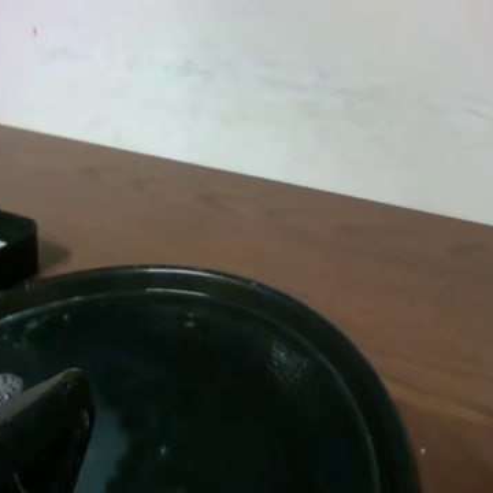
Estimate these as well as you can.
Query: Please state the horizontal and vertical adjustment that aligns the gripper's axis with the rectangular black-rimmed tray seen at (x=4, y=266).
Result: left 25.6 centimetres / down 10.1 centimetres
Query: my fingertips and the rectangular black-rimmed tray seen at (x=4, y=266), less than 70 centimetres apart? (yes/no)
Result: yes
